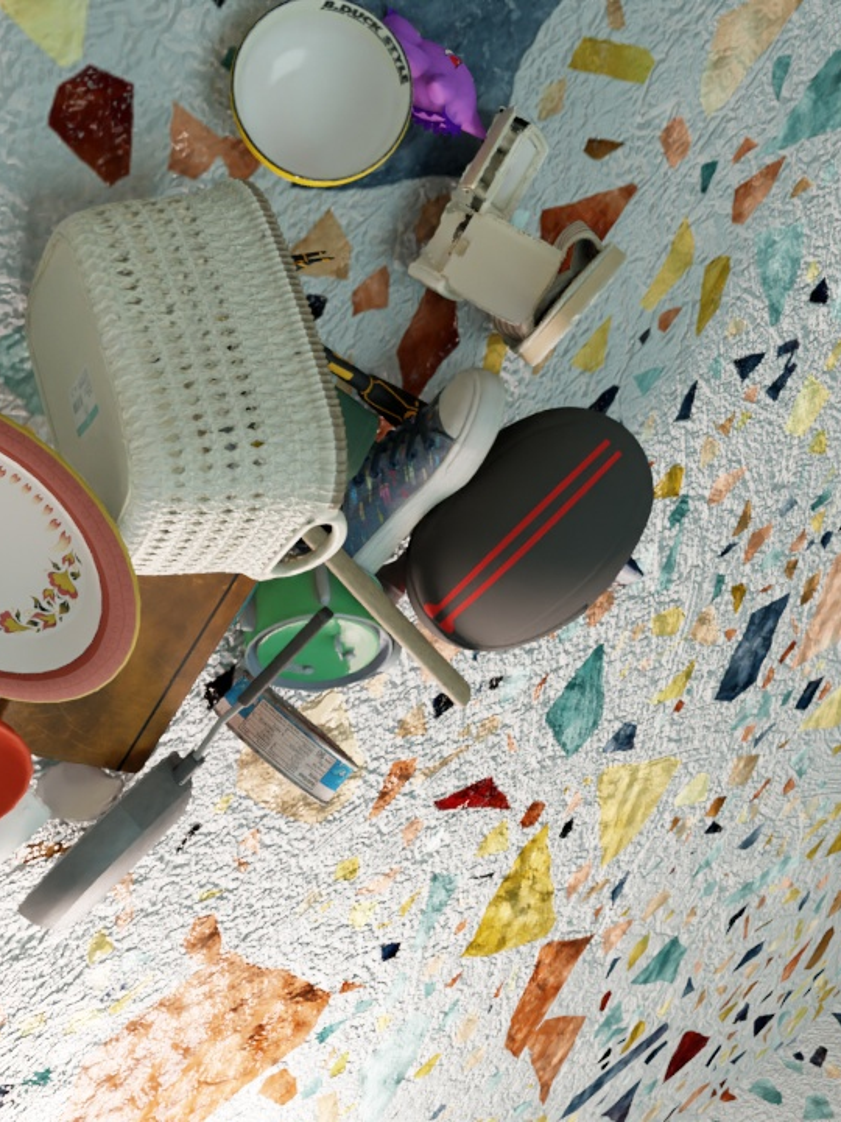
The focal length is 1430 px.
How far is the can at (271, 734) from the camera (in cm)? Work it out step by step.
Opposite edges: (214, 679), (340, 789)
Actual size across the line of sight: about 14.5 cm
Size in pixels = sqrt((340 - 214)^2 + (789 - 679)^2) = 167 px
Depth = focal length * actual size / size in pixels = 1430 * 14.5 / 167 = 124.2 cm
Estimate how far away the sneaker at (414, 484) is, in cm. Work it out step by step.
Opposite edges: (504, 384), (343, 548)
Actual size across the line of sight: about 18.5 cm
Size in pixels = sqrt((504 - 343)^2 + (548 - 384)^2) = 230 px
Depth = focal length * actual size / size in pixels = 1430 * 18.5 / 230 = 115.0 cm
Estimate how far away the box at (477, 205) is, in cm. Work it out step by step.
Opposite edges: (535, 126), (440, 295)
Actual size across the line of sight: about 14.4 cm
Size in pixels = sqrt((535 - 440)^2 + (295 - 126)^2) = 194 px
Depth = focal length * actual size / size in pixels = 1430 * 14.4 / 194 = 106.1 cm
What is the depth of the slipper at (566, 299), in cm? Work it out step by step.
Opposite edges: (601, 237), (510, 348)
Actual size across the line of sight: about 11.2 cm
Size in pixels = sqrt((601 - 510)^2 + (348 - 237)^2) = 144 px
Depth = focal length * actual size / size in pixels = 1430 * 11.2 / 144 = 111.2 cm
